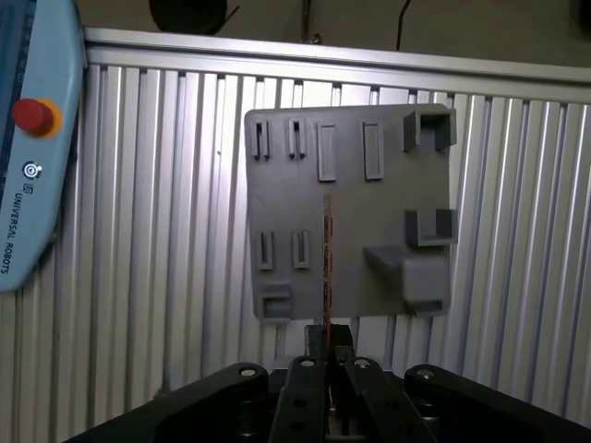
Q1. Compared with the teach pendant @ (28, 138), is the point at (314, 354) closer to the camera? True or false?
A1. true

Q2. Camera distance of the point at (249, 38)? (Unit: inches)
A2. I'd estimate 44.9 inches.

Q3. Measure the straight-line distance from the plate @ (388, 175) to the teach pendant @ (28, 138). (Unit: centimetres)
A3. Best guess: 34.5 centimetres.

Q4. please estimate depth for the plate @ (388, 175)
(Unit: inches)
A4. Roughly 14.6 inches.

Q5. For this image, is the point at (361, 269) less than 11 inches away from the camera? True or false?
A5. false

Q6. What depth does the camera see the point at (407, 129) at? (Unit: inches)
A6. Roughly 13.9 inches from the viewpoint.

